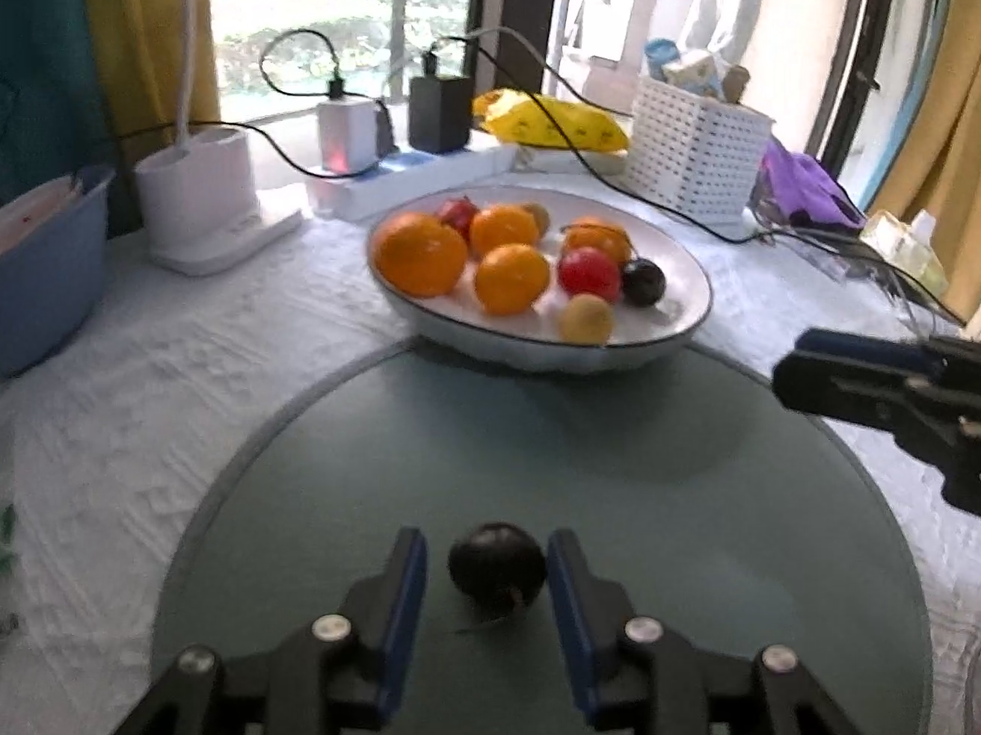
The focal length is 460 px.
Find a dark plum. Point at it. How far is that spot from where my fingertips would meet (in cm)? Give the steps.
Where the fingertips would meet: pixel (481, 550), depth ≈ 13.1 cm
Dark plum: pixel (498, 568), depth ≈ 11.3 cm
Forward = object depth − fingertip depth = 11.3 − 13.1 = -1.8 cm
Right of the fingertips ≈ 0.4 cm
Down from the fingertips ≈ 0.0 cm
Distance = √(forward² + right² + down²) = √((-1.8)² + 0.4² + 0.0²) = 1.8 cm
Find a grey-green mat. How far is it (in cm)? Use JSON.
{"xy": [636, 471], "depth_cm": 16.8}
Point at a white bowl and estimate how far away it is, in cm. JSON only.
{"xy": [703, 299], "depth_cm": 19.8}
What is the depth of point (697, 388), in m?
0.20
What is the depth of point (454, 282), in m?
0.21
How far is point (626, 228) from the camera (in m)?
0.26
